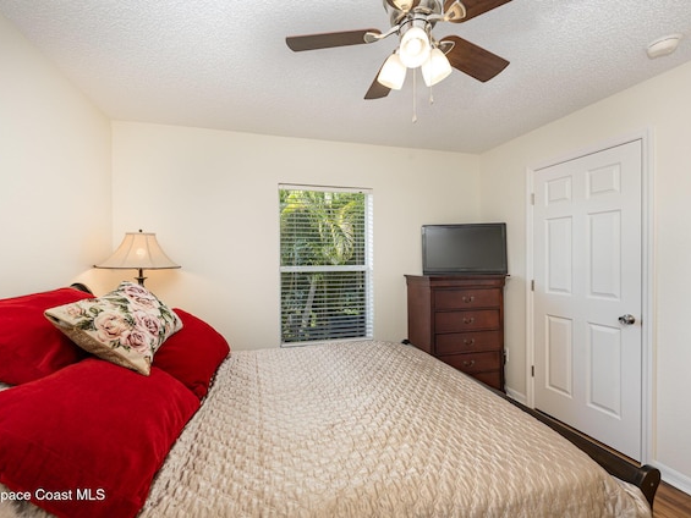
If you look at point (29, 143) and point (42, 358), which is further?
point (29, 143)

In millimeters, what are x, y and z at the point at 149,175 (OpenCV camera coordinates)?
(-1631, -695, 2549)

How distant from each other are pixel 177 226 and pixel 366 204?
1745 millimetres

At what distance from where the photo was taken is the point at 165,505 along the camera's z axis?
727mm

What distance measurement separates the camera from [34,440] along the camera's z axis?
0.65 metres

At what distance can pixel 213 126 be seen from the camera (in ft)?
8.61

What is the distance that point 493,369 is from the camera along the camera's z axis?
9.63 ft

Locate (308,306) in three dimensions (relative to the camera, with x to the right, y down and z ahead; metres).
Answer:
(-0.36, 0.45, 3.01)

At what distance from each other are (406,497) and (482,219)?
10.3ft

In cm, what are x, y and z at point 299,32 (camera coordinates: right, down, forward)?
(-23, -112, 155)

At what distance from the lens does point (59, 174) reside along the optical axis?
1.81 metres

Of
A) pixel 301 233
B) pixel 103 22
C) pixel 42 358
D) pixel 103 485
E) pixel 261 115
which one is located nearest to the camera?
pixel 103 485

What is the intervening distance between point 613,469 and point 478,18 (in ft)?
6.22

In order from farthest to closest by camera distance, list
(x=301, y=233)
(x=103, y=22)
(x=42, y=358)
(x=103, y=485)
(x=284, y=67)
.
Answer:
(x=301, y=233) → (x=284, y=67) → (x=103, y=22) → (x=42, y=358) → (x=103, y=485)

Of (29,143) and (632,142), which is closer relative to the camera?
(29,143)

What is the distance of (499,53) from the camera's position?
5.75 ft

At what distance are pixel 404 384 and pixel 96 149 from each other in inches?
104

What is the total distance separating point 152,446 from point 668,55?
294cm

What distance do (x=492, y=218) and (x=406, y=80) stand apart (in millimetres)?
1857

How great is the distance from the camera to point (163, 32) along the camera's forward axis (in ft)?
4.99

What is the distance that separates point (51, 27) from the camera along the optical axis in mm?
1474

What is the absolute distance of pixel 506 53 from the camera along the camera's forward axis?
175cm

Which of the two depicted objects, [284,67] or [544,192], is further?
[544,192]
